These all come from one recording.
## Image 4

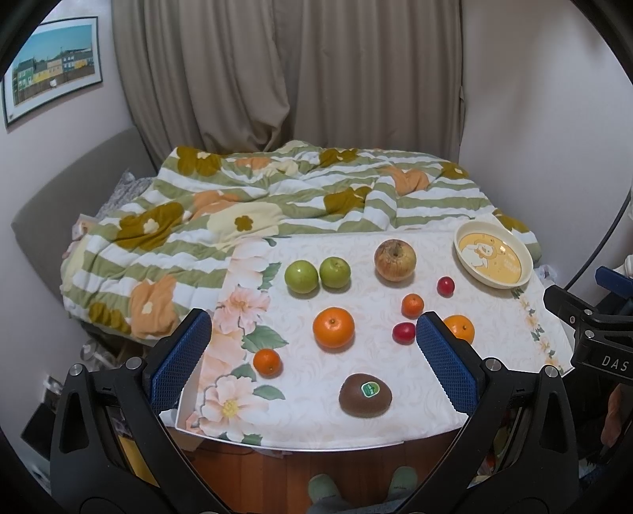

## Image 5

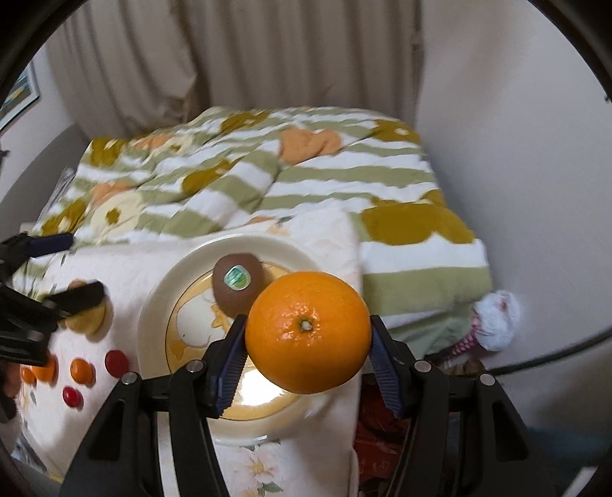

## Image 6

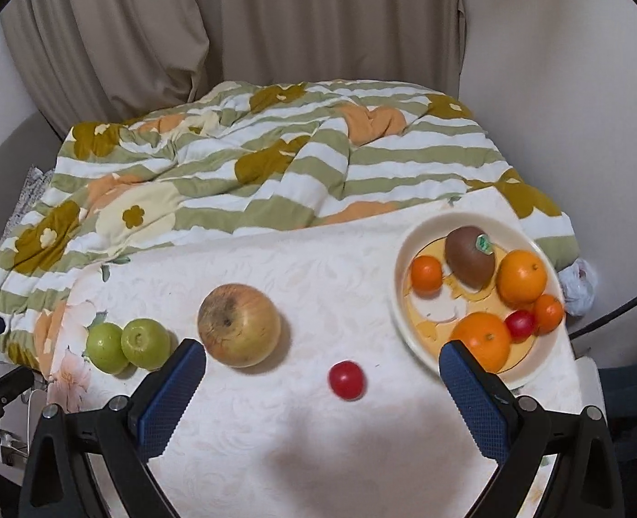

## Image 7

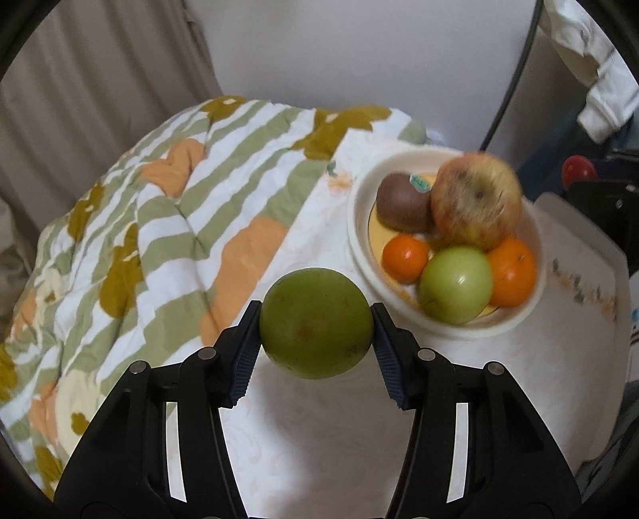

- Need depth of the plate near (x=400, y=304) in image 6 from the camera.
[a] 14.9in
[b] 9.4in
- b
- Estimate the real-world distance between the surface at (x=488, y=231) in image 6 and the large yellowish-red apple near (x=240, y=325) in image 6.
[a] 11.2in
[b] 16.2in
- a
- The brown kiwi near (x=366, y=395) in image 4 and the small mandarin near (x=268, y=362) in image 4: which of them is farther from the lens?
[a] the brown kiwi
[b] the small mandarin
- b
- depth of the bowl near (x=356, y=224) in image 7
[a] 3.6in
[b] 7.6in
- b
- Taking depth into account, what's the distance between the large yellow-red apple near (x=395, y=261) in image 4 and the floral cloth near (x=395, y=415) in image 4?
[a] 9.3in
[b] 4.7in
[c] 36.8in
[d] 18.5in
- a
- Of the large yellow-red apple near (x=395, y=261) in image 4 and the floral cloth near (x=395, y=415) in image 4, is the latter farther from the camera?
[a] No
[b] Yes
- a
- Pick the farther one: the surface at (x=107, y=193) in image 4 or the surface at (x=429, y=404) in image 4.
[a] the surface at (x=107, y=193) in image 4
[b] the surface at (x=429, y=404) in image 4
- a
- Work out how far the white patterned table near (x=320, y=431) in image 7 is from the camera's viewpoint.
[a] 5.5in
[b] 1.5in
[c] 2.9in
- a
